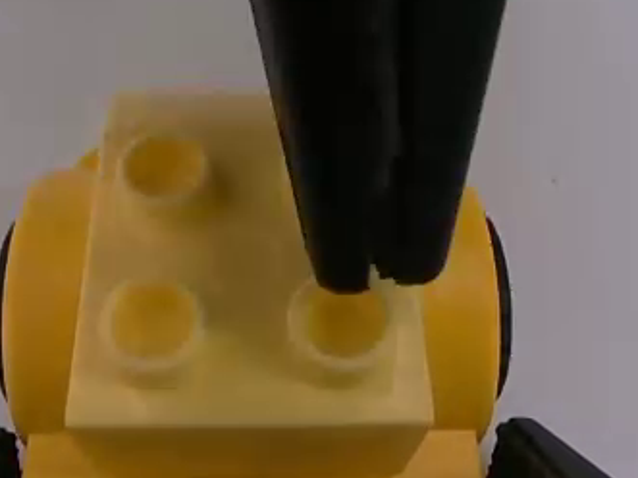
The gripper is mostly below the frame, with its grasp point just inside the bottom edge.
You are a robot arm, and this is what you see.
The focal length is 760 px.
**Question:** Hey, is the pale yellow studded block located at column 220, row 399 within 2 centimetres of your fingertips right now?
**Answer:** No

